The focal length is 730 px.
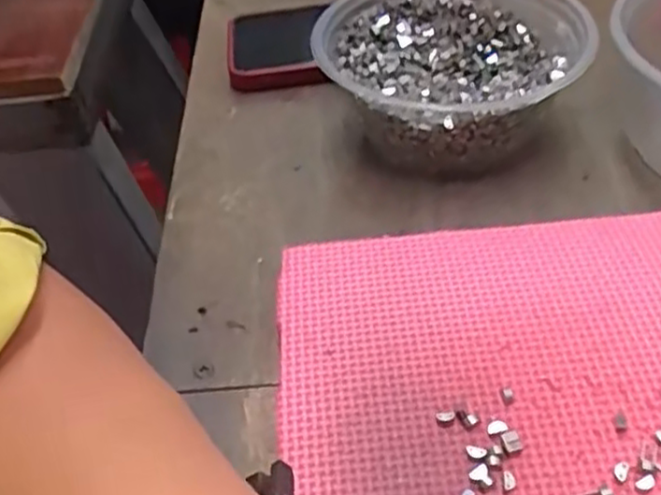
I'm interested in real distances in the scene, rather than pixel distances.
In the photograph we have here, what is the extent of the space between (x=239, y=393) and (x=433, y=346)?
0.080 metres

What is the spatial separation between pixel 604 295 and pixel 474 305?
52mm

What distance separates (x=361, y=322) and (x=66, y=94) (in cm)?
37.9

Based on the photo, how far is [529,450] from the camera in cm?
25.2

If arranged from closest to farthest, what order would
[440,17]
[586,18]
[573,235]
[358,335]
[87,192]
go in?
[358,335], [573,235], [586,18], [440,17], [87,192]

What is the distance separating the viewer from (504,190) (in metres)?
0.374

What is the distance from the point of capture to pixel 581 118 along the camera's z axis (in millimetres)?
381

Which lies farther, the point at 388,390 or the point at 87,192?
the point at 87,192

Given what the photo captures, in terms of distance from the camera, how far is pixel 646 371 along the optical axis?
27.0 cm

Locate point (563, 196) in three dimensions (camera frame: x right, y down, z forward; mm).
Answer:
(118, -26, 372)

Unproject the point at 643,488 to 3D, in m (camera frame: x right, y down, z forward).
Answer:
(0.101, 0.078, 0.239)

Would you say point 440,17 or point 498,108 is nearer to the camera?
point 498,108

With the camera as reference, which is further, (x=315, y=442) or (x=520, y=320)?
(x=520, y=320)

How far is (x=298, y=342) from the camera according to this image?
0.958ft

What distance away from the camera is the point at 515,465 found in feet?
0.815

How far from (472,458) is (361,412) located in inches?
1.68

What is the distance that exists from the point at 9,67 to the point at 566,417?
1.602ft

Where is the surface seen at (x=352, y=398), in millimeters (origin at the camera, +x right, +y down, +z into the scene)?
(8, 56, 272)

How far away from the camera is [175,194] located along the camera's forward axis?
0.387m

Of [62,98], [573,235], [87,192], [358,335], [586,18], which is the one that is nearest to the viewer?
[358,335]

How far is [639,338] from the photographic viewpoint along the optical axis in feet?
0.921

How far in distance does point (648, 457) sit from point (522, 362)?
52 mm

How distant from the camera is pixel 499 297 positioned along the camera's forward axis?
0.982ft
